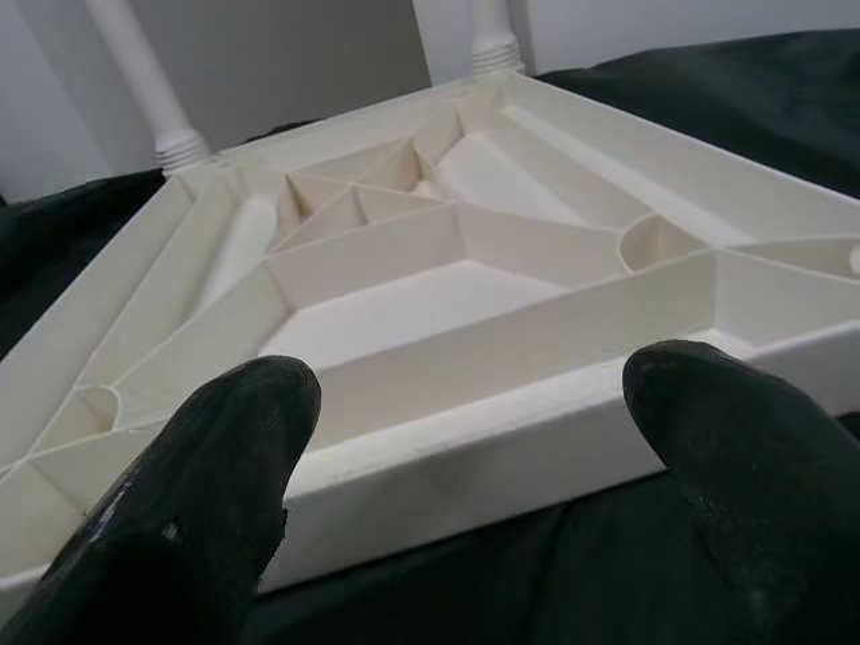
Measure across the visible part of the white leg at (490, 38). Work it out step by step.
True span ≈ 4.1 cm
Endpoints: (473, 40), (513, 36)
Span in the image = √((513 - 473)² + (40 - 36)²) = 40 px
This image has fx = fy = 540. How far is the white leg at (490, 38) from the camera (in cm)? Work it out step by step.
Distance from the camera = focal length × true span / span in the image = 540 × 4.1 / 40 = 55.4 cm
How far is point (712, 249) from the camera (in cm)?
16.6
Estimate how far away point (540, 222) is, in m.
0.226
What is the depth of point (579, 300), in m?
0.166
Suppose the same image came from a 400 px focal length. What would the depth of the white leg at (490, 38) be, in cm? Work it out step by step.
Distance from the camera = focal length × true span / span in the image = 400 × 4.1 / 40 = 41.0 cm
